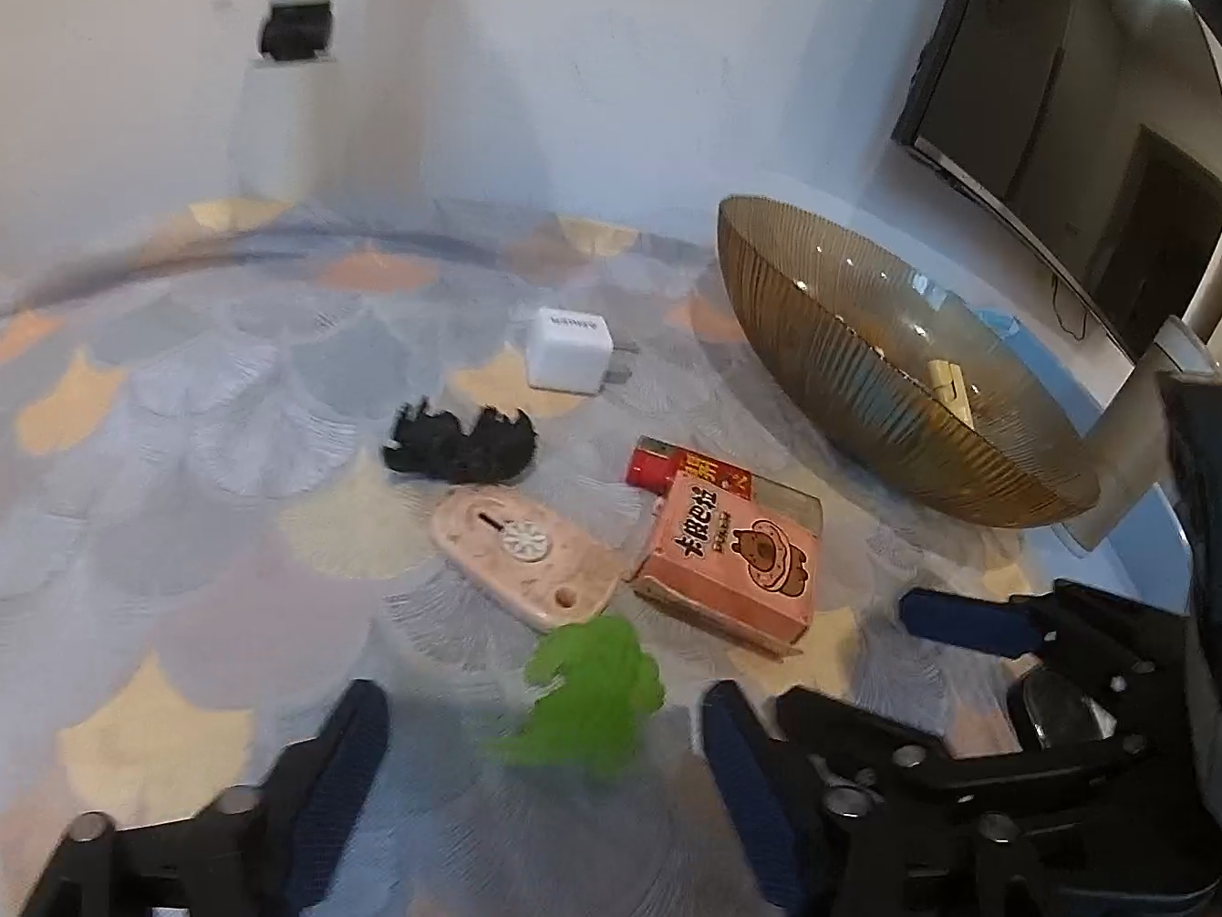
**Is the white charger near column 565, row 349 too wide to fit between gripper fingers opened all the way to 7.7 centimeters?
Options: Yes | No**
No

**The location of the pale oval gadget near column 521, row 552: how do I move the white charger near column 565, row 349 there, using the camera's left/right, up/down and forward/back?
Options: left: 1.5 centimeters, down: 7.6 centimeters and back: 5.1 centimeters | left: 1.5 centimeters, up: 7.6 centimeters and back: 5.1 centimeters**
left: 1.5 centimeters, down: 7.6 centimeters and back: 5.1 centimeters

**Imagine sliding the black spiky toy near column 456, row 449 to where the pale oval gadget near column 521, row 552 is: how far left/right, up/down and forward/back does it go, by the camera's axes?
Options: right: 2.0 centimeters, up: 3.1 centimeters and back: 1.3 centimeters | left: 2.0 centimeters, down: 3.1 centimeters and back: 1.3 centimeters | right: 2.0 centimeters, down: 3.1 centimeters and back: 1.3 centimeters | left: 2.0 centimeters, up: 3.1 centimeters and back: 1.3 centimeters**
right: 2.0 centimeters, down: 3.1 centimeters and back: 1.3 centimeters

